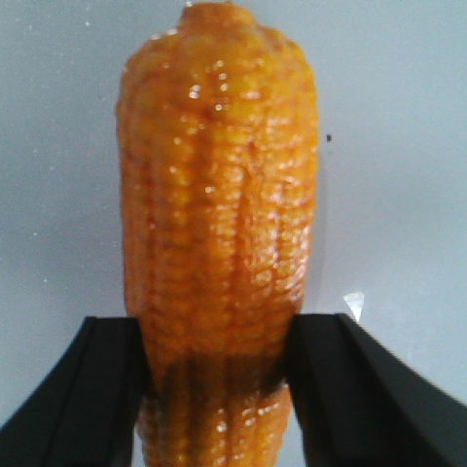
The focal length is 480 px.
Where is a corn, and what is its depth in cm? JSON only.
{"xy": [221, 195], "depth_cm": 8.8}
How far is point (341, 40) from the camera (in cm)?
12.4
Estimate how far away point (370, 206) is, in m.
0.135
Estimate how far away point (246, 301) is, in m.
0.096
